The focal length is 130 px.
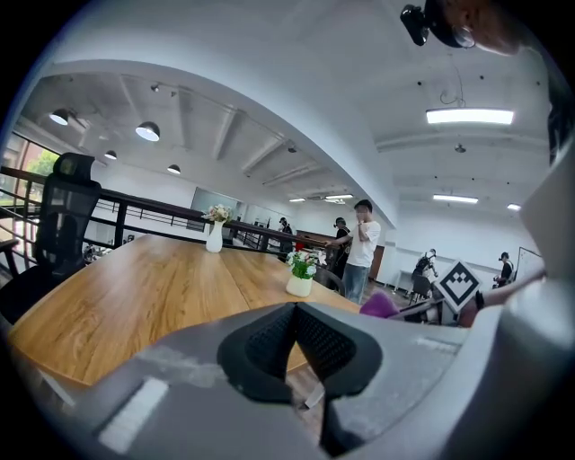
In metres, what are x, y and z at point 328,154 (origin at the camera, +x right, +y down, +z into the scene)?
(0.499, -1.028, 1.591)

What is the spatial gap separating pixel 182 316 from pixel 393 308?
0.46 m

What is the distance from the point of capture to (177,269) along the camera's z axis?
42.5 centimetres

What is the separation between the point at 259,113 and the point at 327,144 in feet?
3.06

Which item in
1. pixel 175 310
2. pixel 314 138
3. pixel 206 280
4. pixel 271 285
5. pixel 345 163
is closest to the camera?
pixel 175 310

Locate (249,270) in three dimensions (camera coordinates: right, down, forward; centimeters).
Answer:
(-21.0, 19.7, 66.8)

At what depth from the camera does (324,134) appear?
1.53m

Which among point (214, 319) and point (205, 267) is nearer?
point (214, 319)

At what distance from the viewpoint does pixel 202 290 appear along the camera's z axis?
1.190 ft

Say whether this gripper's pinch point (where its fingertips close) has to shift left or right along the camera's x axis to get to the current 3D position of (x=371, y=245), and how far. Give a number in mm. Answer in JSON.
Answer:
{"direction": "right", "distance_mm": 1007}

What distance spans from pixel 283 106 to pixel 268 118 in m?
0.22

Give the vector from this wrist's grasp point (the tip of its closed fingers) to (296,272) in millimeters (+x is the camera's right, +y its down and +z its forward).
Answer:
(19, 105, 414)

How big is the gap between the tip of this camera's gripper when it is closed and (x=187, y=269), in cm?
54.4

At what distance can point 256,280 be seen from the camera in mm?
574

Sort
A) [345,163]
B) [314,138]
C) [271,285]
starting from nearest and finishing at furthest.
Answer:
[271,285] < [314,138] < [345,163]

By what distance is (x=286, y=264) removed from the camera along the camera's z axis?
101.3 centimetres

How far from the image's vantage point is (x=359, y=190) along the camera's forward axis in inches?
89.89

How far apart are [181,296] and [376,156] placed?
3692mm

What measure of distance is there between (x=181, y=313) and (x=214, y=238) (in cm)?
61.2

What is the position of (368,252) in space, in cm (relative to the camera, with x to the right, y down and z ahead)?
(97.5, 25.1, 153.6)

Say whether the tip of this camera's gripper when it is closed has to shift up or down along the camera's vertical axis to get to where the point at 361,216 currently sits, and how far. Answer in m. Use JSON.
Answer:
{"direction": "up", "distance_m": 0.271}

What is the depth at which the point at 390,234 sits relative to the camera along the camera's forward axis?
13.442 feet

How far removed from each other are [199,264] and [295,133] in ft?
5.15

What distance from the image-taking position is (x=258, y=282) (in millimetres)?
562

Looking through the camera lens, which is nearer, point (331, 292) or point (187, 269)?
point (187, 269)

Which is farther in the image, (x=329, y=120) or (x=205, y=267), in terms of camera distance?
(x=329, y=120)

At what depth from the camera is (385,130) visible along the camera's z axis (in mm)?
2030
